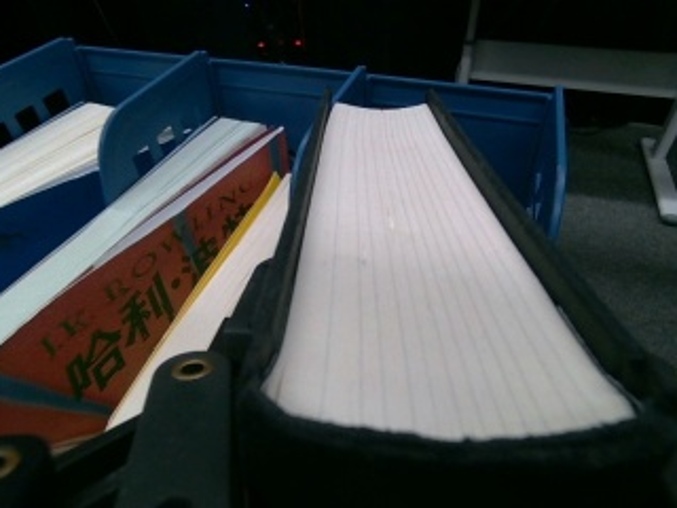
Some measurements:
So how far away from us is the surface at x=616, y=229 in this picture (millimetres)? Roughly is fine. Roughly 1453 millimetres
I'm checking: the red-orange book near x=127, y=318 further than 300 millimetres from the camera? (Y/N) N
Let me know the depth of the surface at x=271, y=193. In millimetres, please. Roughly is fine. Roughly 221 millimetres
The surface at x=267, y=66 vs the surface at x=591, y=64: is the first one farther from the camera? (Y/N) N
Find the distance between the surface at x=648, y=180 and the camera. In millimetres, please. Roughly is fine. Roughly 1628 millimetres
